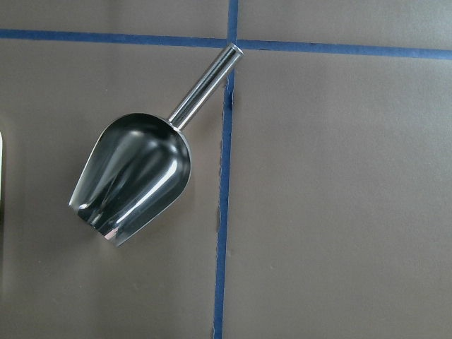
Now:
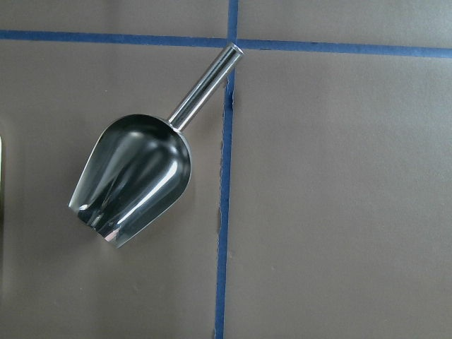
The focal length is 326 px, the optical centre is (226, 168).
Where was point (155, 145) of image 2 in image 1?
[154, 144]
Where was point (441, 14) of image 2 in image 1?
[438, 16]
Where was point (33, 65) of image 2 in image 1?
[34, 64]
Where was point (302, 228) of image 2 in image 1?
[301, 227]
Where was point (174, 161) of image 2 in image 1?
[174, 160]
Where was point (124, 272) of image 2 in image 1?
[124, 270]
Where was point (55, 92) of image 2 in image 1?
[56, 91]
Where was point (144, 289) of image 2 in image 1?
[143, 288]
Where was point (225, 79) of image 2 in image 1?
[225, 79]
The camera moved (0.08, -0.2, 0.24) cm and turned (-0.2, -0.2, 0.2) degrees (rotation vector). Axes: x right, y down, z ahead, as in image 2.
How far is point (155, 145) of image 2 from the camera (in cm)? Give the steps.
Same point in image 1: (154, 144)
Lens distortion: small
Without the rotation = (154, 144) rotated by (0.2, 0.2, -0.2) degrees = (155, 143)
Parallax in y = 143 − 145 = -2 px, too small to triangulate
Estimated depth ≈ 32.3 cm
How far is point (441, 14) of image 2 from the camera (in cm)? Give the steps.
Same point in image 1: (438, 16)
Lens distortion: small
Without the rotation = (438, 16) rotated by (0.2, 0.2, -0.2) degrees = (439, 14)
Parallax in x = 439 − 441 = -2 px, too small to triangulate
Estimated depth ≈ 35.2 cm
